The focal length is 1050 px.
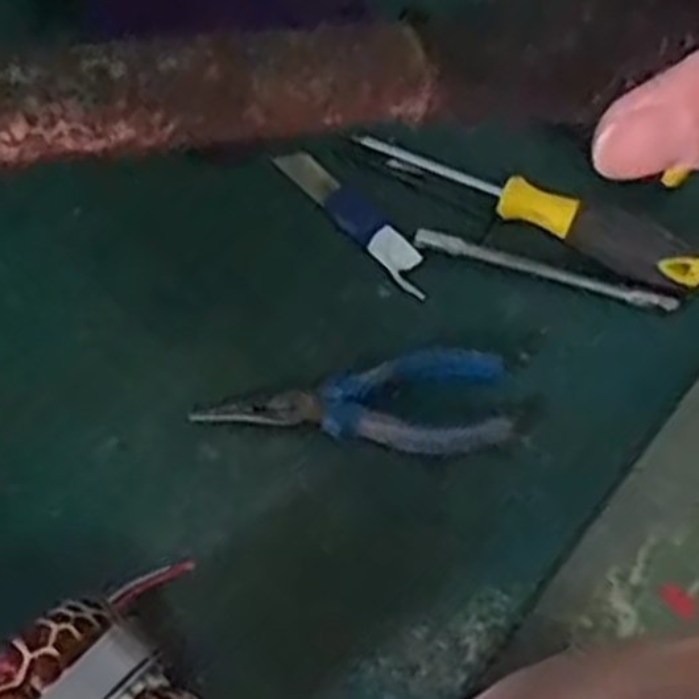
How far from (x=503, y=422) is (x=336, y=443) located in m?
0.086

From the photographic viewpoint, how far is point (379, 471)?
52.4cm

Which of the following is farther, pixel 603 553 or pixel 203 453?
pixel 603 553

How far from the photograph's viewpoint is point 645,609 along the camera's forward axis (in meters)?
1.317

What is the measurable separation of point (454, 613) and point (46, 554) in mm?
198

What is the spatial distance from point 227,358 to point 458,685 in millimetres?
203

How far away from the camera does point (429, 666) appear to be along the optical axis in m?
0.486

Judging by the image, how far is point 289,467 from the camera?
1.707ft

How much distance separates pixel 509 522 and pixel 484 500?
0.016 metres

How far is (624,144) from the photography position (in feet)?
0.580

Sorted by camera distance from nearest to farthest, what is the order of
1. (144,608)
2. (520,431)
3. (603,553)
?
(144,608) < (520,431) < (603,553)

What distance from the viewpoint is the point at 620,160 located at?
0.179 m

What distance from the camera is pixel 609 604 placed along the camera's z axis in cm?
133.6

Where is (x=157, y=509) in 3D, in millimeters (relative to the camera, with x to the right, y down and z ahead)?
(-95, 79, 516)

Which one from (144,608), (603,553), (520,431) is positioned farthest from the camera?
(603,553)

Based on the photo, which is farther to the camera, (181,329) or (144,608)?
(181,329)

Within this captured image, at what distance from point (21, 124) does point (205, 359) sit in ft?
1.390

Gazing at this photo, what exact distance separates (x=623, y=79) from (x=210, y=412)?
375 mm

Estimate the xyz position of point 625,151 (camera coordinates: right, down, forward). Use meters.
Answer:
(0.046, -0.033, 0.177)

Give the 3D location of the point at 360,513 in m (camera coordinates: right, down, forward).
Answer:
(0.005, 0.081, 0.521)

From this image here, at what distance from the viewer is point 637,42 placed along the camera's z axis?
17.4 centimetres

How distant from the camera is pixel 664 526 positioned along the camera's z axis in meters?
1.370
